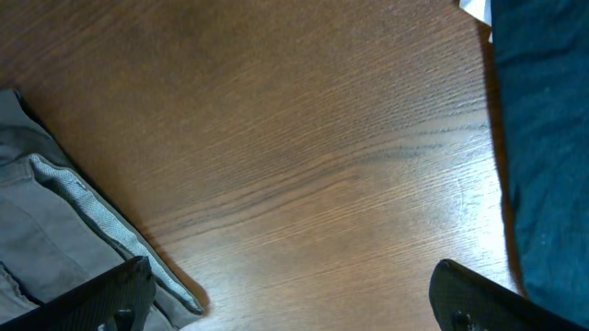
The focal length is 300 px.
**Question:** State the lateral offset of the grey garment at (75, 237) with respect to the gripper tips. [m]
**Answer:** left 0.210 metres

**Question:** what's the forward distance to the grey garment at (75, 237) from the fingertips along the approach axis
[m]
**Answer:** 0.157 metres

